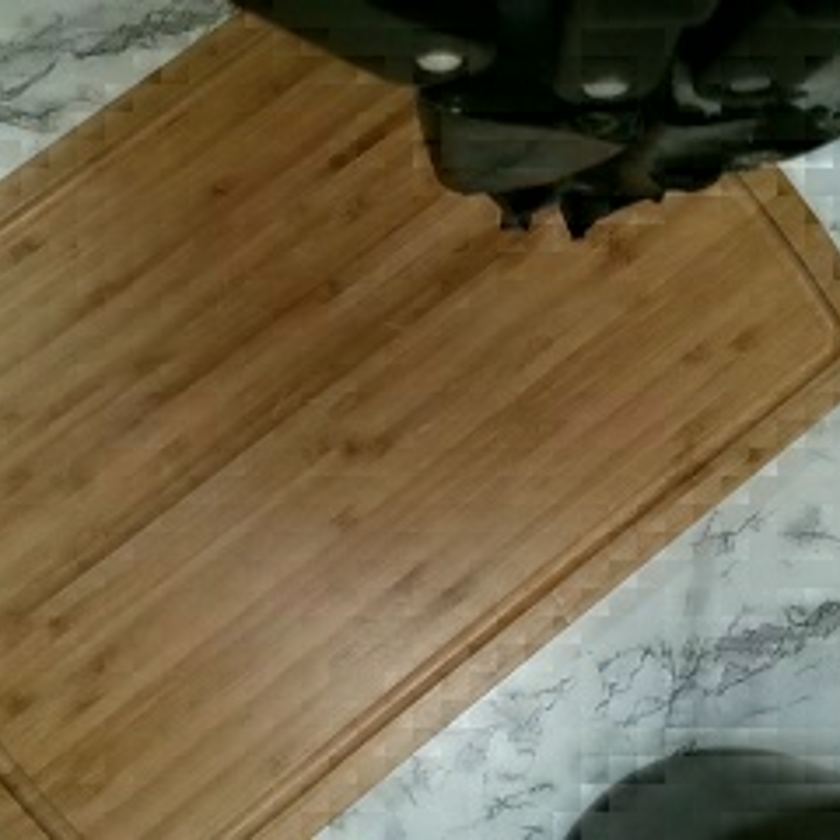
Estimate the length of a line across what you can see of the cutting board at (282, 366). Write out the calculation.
Real span ≈ 29.3 cm
Edge pixels: (100, 116), (506, 672)
Span in the image = √((506 − 100)² + (672 − 116)²) = 688 px
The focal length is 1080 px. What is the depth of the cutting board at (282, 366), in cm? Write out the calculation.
Distance from the camera = focal length × real span / span in the image = 1080 × 29.3 / 688 = 46.0 cm
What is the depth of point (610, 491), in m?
0.44
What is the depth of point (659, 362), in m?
0.45
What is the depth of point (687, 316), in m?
0.45
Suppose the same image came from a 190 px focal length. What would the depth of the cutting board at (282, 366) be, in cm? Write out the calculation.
Distance from the camera = focal length × real span / span in the image = 190 × 29.3 / 688 = 8.1 cm
